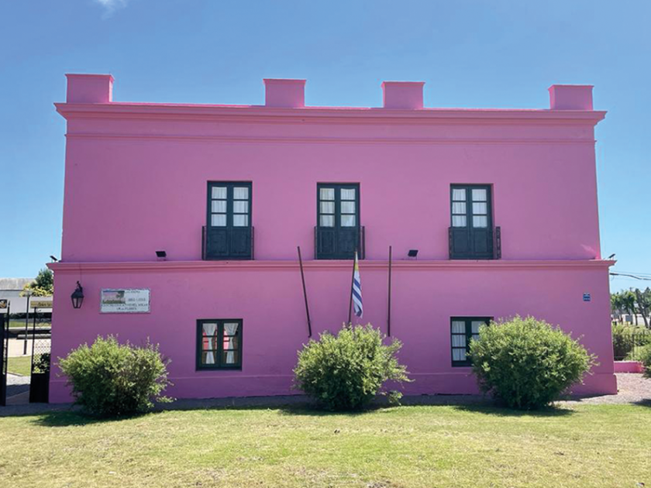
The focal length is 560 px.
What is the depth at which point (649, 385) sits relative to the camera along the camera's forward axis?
1393cm

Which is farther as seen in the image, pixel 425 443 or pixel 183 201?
pixel 183 201

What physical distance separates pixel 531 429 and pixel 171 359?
25.1ft

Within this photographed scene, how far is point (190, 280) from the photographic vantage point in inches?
501

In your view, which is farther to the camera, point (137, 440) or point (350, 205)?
point (350, 205)

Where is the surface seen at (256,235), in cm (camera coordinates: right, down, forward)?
(-160, -21, 1303)

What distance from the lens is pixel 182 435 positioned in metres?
8.39

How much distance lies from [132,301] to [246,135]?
4.61 metres

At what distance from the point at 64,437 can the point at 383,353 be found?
5.72 m

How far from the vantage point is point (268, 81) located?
13.4 meters

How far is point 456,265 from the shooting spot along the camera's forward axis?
13103 millimetres

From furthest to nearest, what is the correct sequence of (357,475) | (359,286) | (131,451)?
(359,286) > (131,451) > (357,475)

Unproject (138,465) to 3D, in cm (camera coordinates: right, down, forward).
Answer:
(-228, 270, 689)

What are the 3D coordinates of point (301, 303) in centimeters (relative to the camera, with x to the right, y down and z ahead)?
(-54, 135, 1286)

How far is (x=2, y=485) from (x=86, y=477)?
0.87 metres

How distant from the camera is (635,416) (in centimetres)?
995

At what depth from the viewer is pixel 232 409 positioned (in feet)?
36.0

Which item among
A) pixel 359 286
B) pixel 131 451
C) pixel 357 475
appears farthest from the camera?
pixel 359 286

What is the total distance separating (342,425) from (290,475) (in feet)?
9.10

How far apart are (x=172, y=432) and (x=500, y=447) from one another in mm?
4809

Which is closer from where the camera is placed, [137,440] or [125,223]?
[137,440]

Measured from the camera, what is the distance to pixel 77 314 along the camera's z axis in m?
12.5

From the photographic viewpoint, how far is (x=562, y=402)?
464 inches
